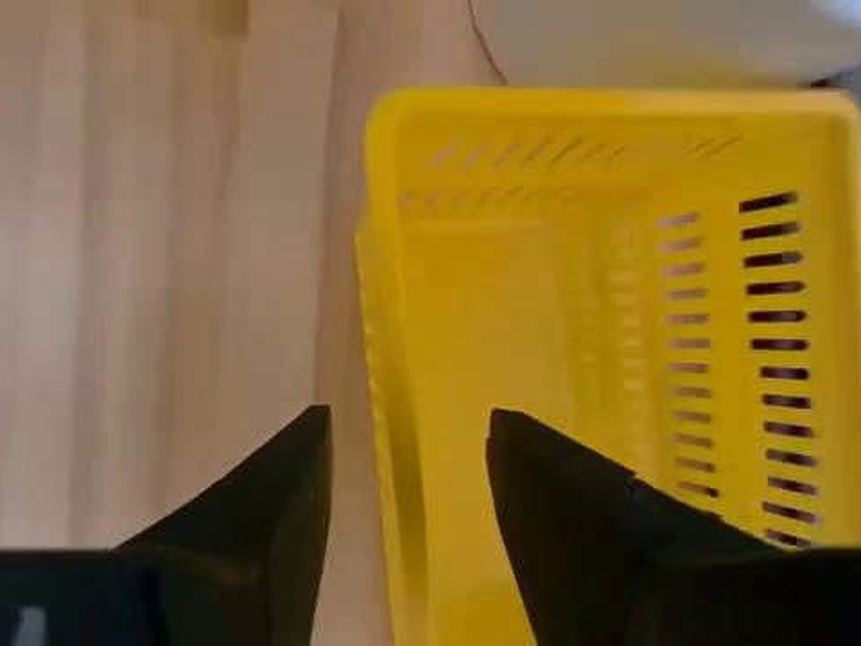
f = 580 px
Q1. Teleop check — nudging the hand 1 inch forward, would it still be short of the small yellow basket seen at (617, 323)?
A1. yes

